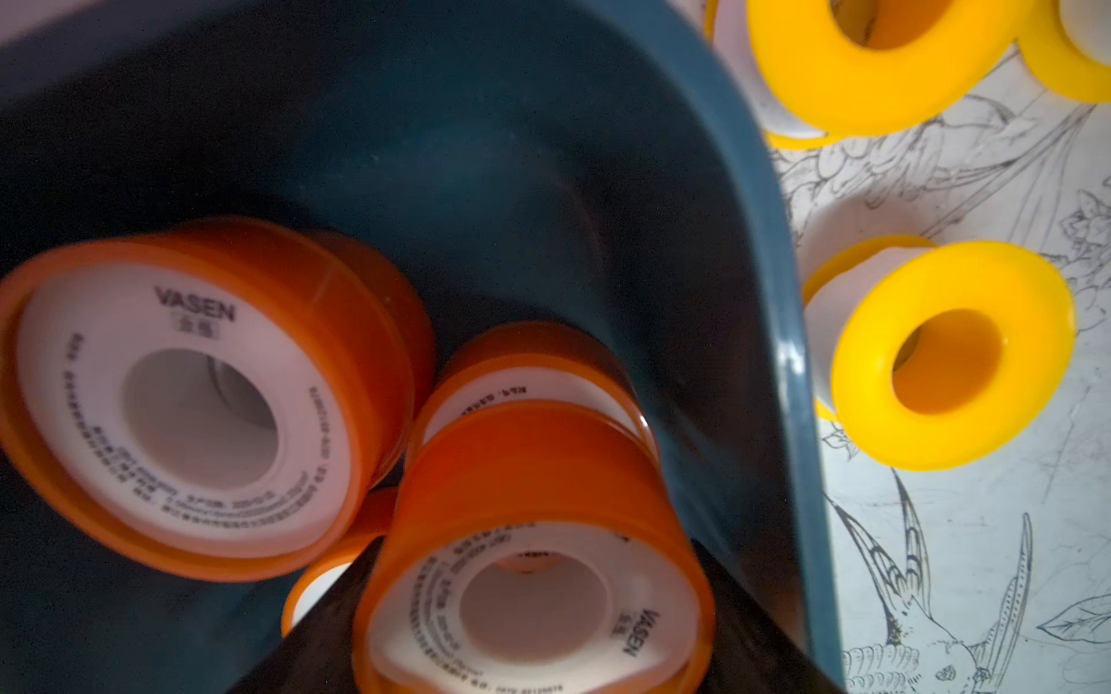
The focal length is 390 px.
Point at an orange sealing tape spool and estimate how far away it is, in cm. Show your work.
Pixel: (534, 478)
Edges: (382, 547), (691, 547)
Apparent size = 691 - 382 = 309 px
Physical size ~ 4.9 cm
Depth = focal length * physical size / apparent size = 390 * 4.9 / 309 = 6.2 cm
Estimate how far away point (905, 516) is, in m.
0.143
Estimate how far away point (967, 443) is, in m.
0.104
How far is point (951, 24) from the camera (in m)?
0.080
